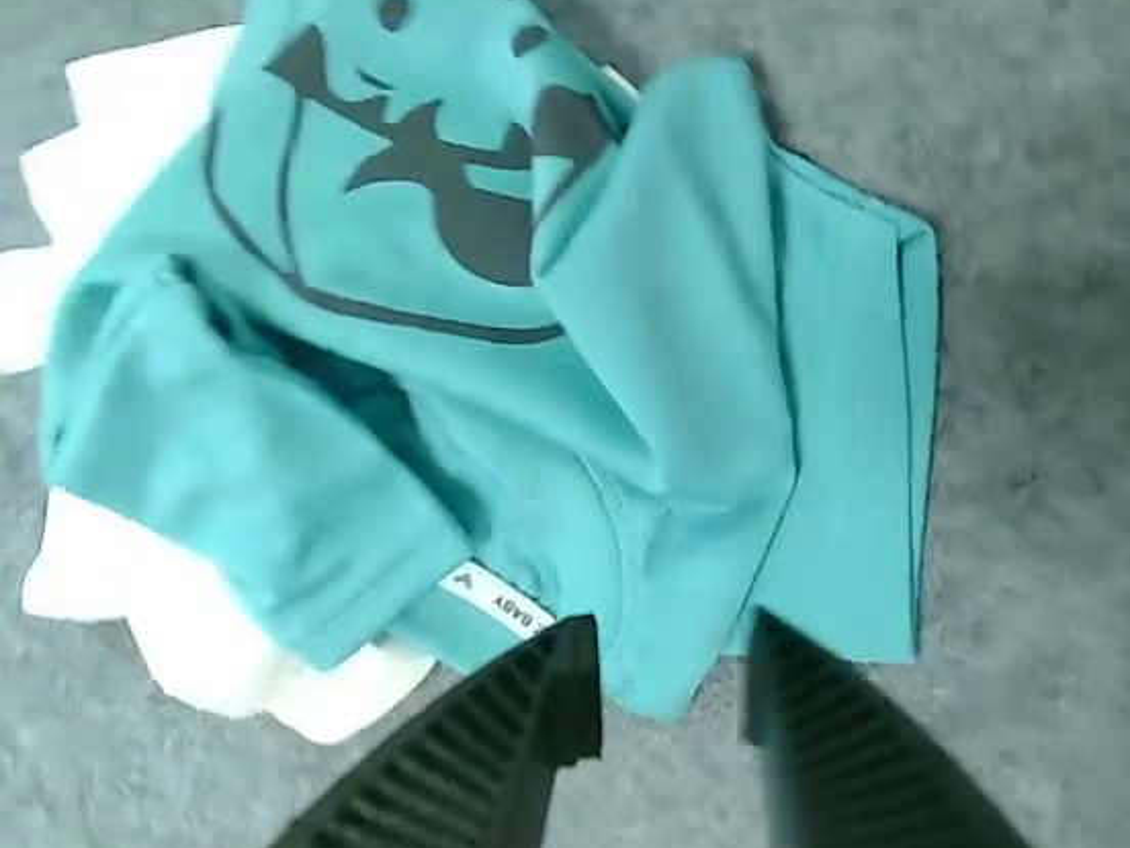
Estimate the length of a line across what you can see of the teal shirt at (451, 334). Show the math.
Physical size ≈ 20.5 cm
Endpoints: (77, 279), (932, 405)
Apparent size = sqrt((932 - 77)^2 + (405 - 279)^2) = 864 px
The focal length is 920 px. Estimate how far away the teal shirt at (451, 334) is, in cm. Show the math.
Distance = focal length * physical size / apparent size = 920 * 20.5 / 864 = 21.8 cm
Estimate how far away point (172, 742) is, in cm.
29.6
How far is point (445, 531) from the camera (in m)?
0.241
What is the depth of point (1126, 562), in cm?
21.9
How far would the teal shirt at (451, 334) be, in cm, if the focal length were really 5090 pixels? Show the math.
Distance = focal length * physical size / apparent size = 5090 * 20.5 / 864 = 120.8 cm
